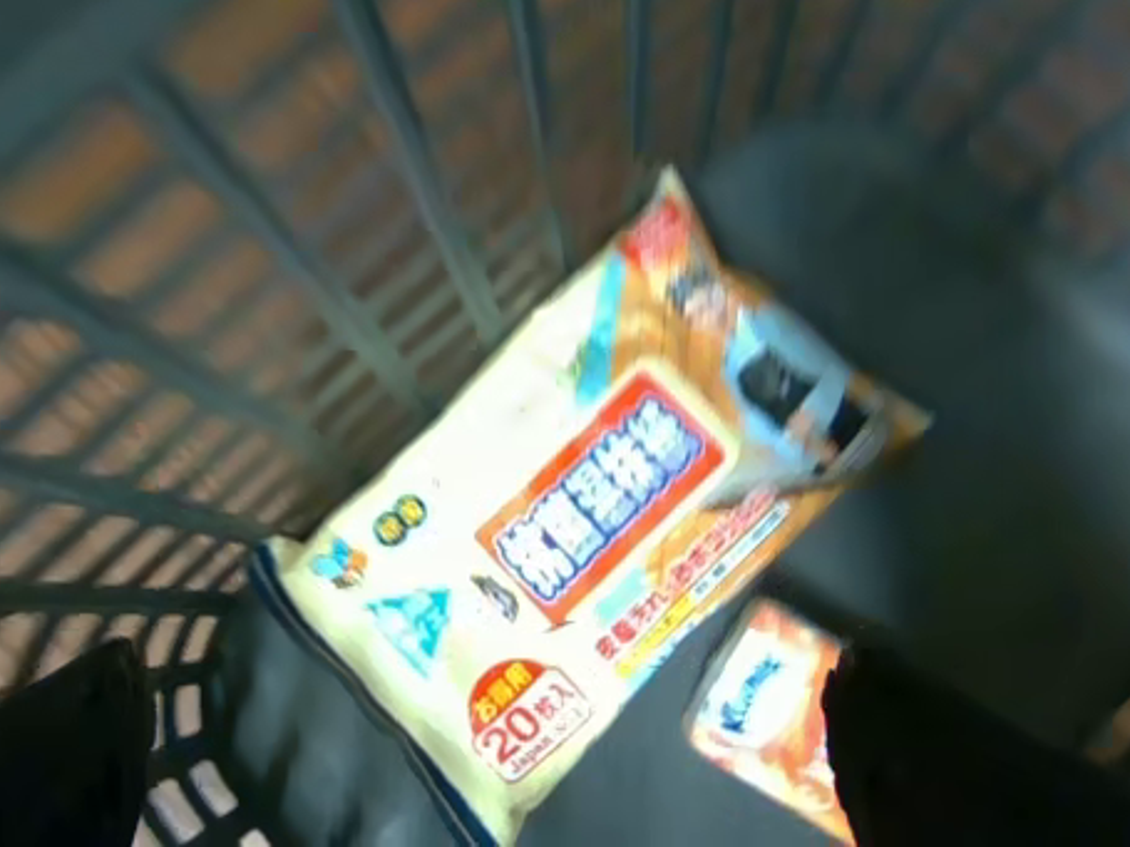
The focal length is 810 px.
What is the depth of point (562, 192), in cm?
24.8
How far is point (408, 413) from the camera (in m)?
0.291
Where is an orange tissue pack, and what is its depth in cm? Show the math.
Pixel: (773, 696)
Edges: (758, 792), (838, 660)
Apparent size = sqrt((838 - 758)^2 + (792 - 660)^2) = 154 px
Real size: about 5.1 cm
Depth = focal length * real size / apparent size = 810 * 5.1 / 154 = 26.8 cm
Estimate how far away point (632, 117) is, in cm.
24.5
